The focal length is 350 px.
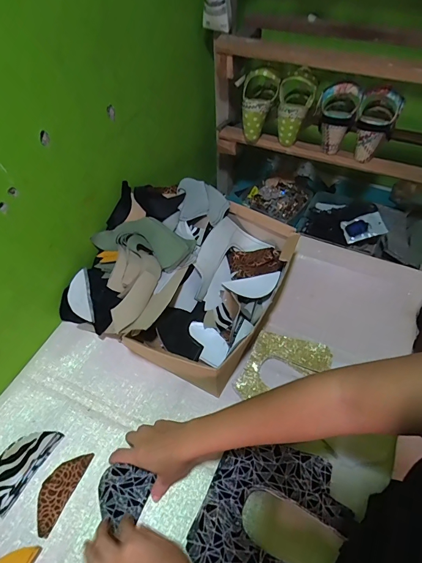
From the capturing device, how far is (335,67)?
2.253 ft

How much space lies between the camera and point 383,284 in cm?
71.3

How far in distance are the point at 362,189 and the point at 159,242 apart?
2.591ft

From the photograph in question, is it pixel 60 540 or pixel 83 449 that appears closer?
pixel 60 540

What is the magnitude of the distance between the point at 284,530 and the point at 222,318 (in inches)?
13.13

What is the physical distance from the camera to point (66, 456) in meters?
0.531

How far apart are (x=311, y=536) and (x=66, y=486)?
346mm

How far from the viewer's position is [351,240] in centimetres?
90.3

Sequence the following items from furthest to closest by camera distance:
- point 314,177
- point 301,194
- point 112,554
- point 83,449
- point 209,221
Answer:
1. point 314,177
2. point 301,194
3. point 209,221
4. point 83,449
5. point 112,554

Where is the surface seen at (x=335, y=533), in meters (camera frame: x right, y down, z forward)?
(0.164, 0.331, 0.466)

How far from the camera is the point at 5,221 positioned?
0.493m

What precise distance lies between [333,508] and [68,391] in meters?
0.436

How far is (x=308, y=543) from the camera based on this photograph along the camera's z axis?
0.472 metres

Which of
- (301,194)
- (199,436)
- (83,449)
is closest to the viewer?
(199,436)

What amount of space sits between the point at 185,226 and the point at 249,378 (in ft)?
0.985

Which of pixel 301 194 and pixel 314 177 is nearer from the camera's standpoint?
pixel 301 194

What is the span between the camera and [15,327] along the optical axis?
585mm

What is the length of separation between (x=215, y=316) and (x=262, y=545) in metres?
0.350

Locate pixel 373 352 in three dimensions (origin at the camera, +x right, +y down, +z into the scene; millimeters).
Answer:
(296, 130, 644)

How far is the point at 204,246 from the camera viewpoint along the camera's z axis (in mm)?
665

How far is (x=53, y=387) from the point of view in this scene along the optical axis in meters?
0.600

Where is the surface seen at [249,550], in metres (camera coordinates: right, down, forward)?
(0.048, 0.333, 0.439)

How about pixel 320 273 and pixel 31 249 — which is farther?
pixel 320 273
